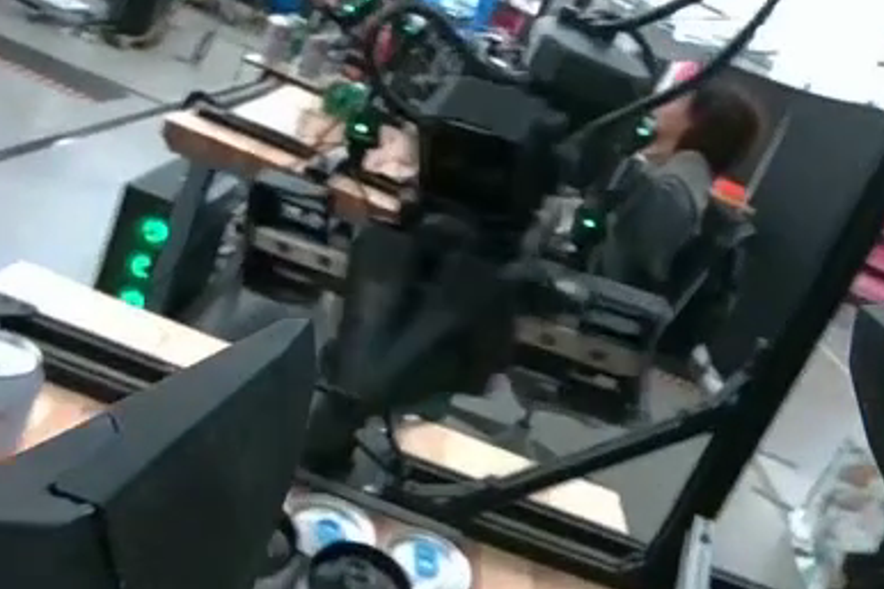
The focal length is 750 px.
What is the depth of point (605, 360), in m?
0.301
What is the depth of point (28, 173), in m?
3.236
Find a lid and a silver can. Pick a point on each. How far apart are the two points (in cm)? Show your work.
Lid: at (358, 585), depth ≈ 35.1 cm
Silver can: at (433, 562), depth ≈ 41.6 cm
Difference in the image plane ≈ 3.6 cm
Depth difference = 41.6 − 35.1 = 6.5 cm
Distance = √(difference in the image plane² + depth difference²) = √(3.6² + 6.5²) = 7.4 cm
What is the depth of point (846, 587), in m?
0.821
